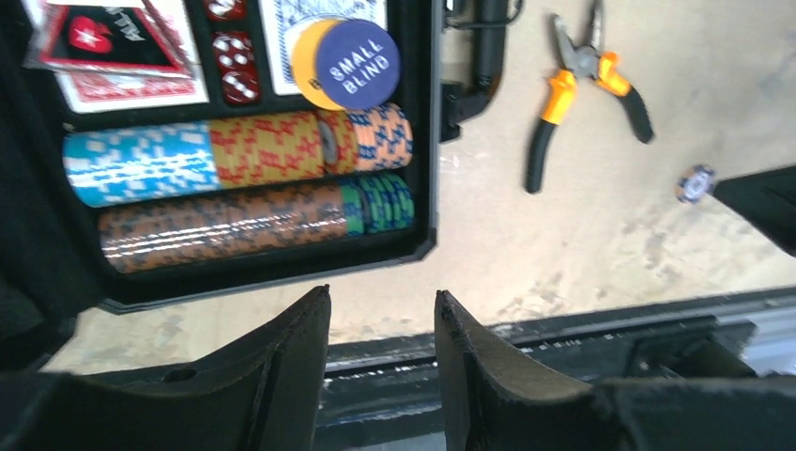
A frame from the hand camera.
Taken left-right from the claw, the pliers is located 13.9 cm to the right.
